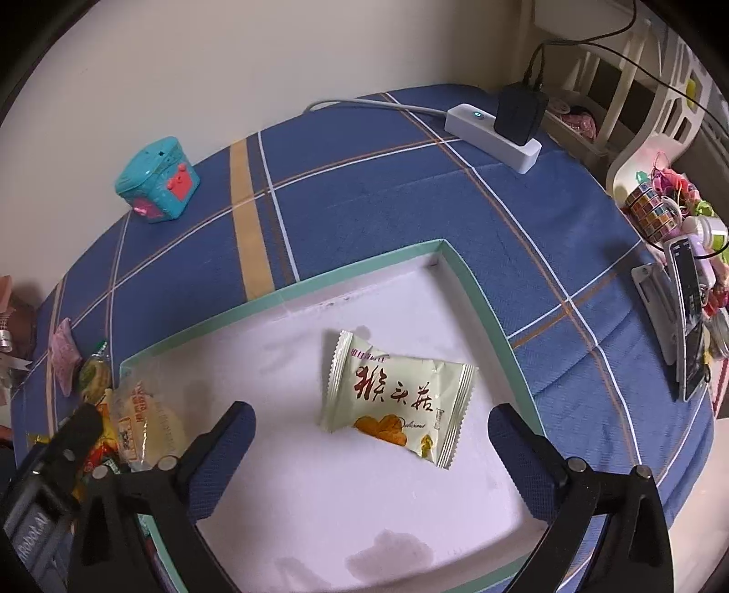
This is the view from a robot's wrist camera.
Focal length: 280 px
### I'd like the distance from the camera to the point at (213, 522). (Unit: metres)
0.151 m

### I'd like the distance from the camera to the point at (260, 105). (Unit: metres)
0.282 m

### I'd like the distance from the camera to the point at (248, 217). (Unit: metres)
0.246 m

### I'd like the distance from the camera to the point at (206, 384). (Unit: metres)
0.190 m

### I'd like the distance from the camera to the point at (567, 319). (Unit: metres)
0.189 m

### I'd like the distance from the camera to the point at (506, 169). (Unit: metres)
0.252 m

